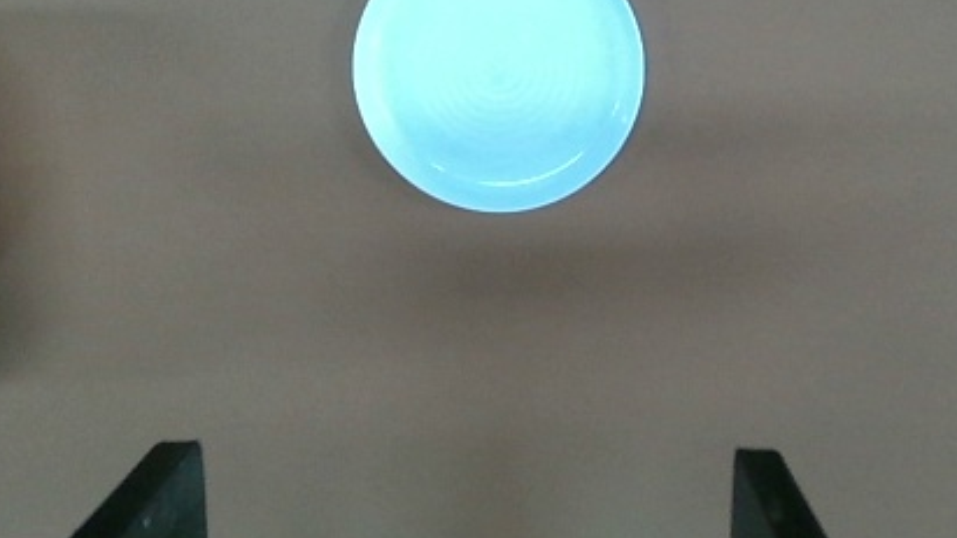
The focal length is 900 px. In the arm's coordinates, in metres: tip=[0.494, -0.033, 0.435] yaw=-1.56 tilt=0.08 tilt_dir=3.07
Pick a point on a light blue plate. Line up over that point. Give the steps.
Light blue plate: at (497, 43)
Spot straight below the gripper: (517, 105)
Gap right in the picture ≈ -0.013 m
Gap up in the picture ≈ 0.041 m
Picture right, in the arm's axes = (cos(yaw), sin(yaw)) = (cos(-1.56), sin(-1.56)) = (0.011, -1.000)
Picture up, in the arm's axes = (-sin(yaw), cos(yaw)) = (1.000, 0.011)
Move = gap right · picture right + gap up · picture up = -0.013 · (0.011, -1.000) + 0.041 · (1.000, 0.011) = (0.041, 0.013) m
Goal = tip + move = (0.494, -0.033) + (0.041, 0.013) = (0.535, -0.020) m
Length of the move = √(0.041² + 0.013²) = 0.043 m
Lined up before moving (within 0.02 m)? 0.043 ≥ 0.02, so no
